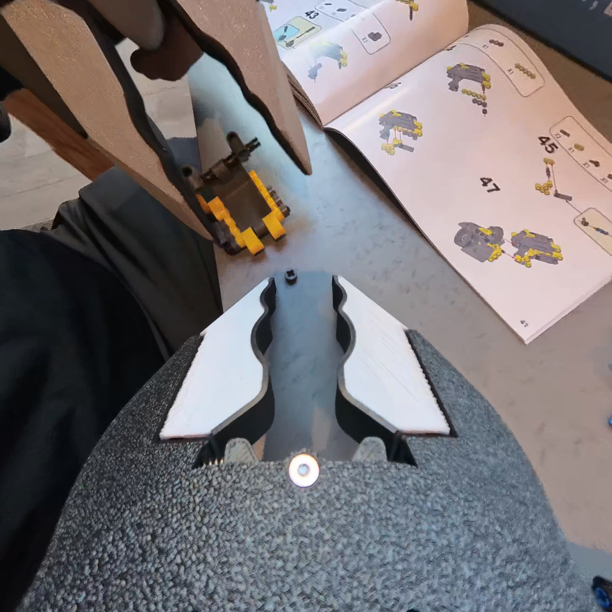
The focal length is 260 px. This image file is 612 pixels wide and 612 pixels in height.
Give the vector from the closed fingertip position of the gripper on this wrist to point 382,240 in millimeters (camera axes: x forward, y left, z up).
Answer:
(5, -47, 26)

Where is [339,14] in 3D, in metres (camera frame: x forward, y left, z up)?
(0.180, -0.023, 0.205)

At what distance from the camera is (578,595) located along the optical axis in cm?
4.0

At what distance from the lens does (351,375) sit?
7.8 cm

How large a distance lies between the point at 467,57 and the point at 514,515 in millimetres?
238

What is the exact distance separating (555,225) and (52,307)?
316 mm

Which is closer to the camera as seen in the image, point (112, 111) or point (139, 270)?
point (112, 111)

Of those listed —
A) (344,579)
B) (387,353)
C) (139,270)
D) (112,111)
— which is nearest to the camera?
(344,579)

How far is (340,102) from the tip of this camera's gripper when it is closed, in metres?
0.129

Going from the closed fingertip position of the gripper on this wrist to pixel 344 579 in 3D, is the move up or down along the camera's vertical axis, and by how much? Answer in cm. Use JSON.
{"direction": "down", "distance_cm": 5.5}

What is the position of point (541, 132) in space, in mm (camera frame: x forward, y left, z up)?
(158, -145, 107)

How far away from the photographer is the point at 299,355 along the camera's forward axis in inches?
5.77

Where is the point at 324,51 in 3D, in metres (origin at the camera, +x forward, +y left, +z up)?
(0.172, -0.013, 0.171)

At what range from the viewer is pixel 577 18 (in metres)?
0.160

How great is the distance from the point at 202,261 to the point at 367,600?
0.273 m

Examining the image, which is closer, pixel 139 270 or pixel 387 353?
pixel 387 353

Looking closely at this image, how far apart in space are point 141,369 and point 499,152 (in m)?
0.296

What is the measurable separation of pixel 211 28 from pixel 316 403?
0.172 meters

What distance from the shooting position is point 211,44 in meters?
0.106

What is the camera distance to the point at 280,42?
0.602 ft

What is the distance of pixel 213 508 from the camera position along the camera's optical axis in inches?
1.81

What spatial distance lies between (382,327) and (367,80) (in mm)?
180

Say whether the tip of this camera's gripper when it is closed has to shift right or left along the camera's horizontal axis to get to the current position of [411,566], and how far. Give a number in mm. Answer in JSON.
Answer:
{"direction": "right", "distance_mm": 17}

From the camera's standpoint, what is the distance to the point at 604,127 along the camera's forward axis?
16.1 cm

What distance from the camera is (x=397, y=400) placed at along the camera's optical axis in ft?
0.231

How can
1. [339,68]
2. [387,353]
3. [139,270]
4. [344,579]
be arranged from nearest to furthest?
[344,579] → [387,353] → [339,68] → [139,270]

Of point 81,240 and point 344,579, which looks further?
point 81,240
